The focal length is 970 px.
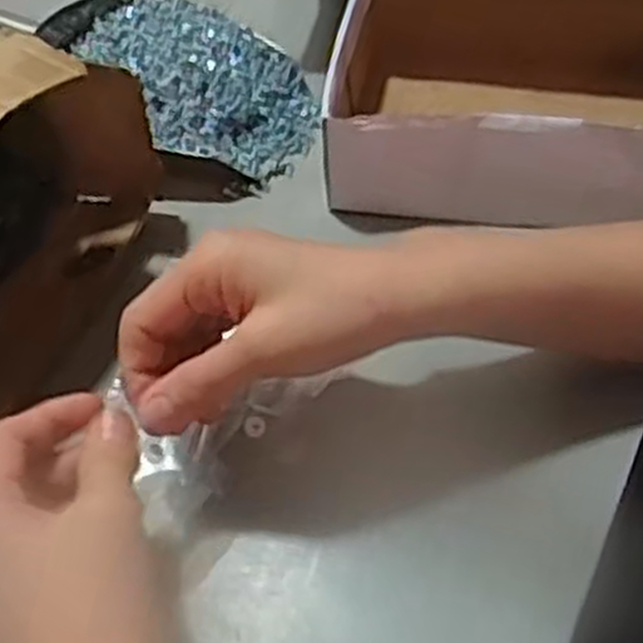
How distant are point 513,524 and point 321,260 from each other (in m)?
0.148

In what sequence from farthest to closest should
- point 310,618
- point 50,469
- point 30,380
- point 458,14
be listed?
point 458,14, point 30,380, point 310,618, point 50,469

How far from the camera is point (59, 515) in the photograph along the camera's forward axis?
1.174 feet

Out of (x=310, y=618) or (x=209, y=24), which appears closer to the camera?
(x=310, y=618)

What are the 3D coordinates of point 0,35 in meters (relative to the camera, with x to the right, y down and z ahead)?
(-0.157, -0.140, 0.479)

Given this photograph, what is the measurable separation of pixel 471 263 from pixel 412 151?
142 millimetres

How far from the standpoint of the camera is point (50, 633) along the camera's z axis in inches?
13.32

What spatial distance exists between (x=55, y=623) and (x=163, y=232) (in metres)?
0.278

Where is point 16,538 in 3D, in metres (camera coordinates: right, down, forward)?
(-0.110, 0.078, 0.355)

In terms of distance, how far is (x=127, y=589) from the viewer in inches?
13.50

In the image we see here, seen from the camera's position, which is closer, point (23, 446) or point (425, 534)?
point (23, 446)

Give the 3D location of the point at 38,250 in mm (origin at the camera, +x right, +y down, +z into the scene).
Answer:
(-163, -41, 566)

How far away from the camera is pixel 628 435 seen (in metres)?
0.453

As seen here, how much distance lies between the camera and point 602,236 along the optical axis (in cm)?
41.7

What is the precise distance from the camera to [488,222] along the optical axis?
54.6cm

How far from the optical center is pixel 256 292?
0.395 metres

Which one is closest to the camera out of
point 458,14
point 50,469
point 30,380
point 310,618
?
point 50,469

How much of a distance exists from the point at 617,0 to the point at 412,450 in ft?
0.986

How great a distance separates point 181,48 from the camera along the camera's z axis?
0.599 meters

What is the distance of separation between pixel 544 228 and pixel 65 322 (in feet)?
0.910

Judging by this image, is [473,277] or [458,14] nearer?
[473,277]

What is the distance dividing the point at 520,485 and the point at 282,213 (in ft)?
0.713

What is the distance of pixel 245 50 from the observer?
60.9 cm
